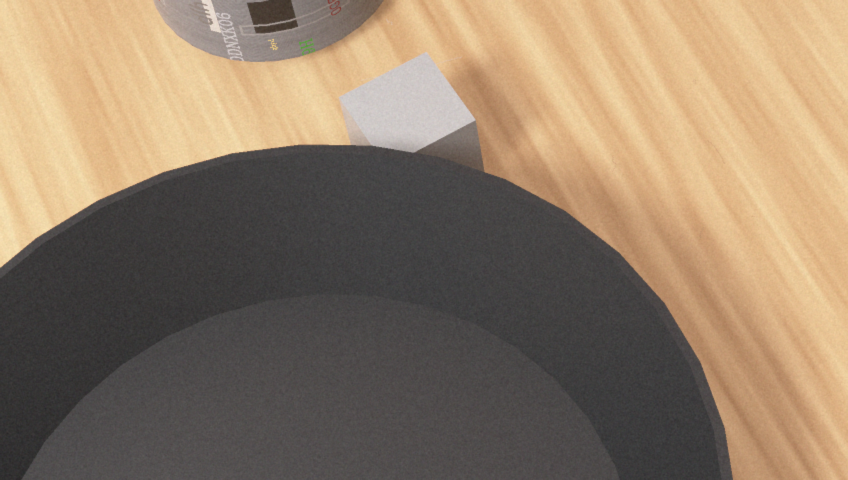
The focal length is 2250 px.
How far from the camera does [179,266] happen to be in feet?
2.210

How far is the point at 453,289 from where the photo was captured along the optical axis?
2.194 feet

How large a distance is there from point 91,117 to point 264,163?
0.096 m

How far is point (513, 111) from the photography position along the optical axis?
71.5 centimetres

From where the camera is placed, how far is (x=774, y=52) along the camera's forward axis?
71.6cm

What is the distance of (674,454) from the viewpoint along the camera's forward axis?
0.613 meters

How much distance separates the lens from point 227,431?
0.661 metres

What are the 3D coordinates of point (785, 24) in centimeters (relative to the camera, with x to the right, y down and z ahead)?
(11.6, -6.9, 72.1)

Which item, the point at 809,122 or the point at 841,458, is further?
the point at 809,122

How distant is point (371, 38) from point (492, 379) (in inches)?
5.41

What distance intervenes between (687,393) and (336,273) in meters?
0.124

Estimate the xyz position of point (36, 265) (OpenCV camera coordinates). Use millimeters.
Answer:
(-113, 7, 655)

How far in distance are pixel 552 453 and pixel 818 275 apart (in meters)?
0.099

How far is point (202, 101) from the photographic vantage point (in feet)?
2.402

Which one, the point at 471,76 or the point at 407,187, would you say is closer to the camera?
the point at 407,187

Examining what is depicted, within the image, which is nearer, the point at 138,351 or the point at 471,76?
the point at 138,351

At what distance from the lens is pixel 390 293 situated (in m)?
0.678

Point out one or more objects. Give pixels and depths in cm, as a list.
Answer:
- block (413, 114): 68.1 cm
